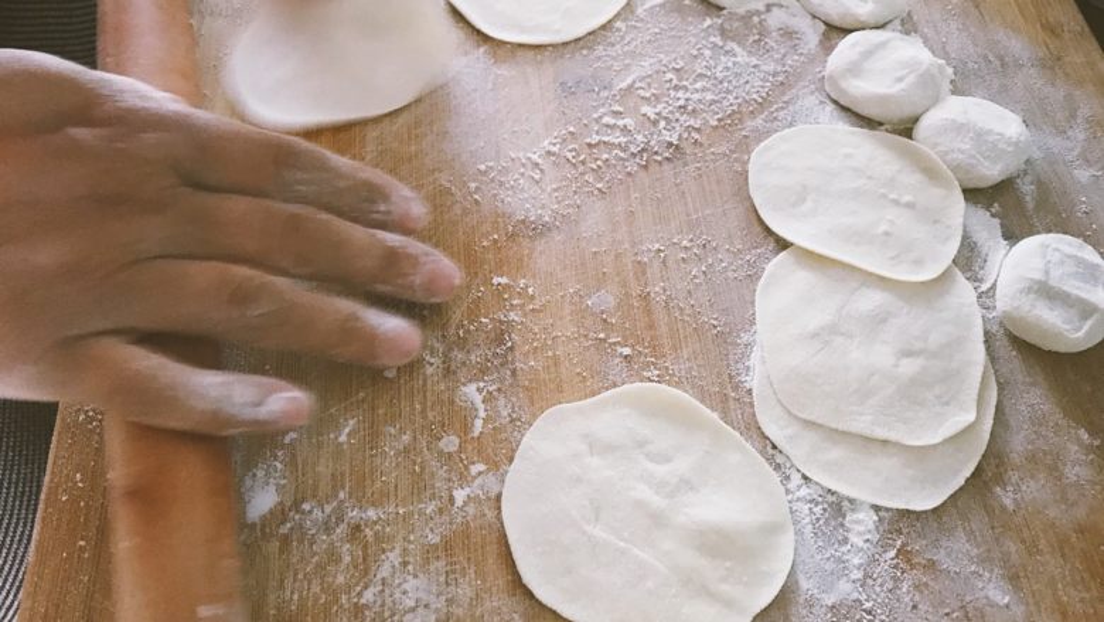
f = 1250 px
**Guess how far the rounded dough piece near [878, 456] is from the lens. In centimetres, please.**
about 37.0 centimeters

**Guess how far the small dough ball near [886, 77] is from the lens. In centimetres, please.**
about 42.2 centimeters

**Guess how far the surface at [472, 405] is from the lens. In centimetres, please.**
about 37.7 centimeters

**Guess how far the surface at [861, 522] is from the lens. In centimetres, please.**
about 36.5 centimeters

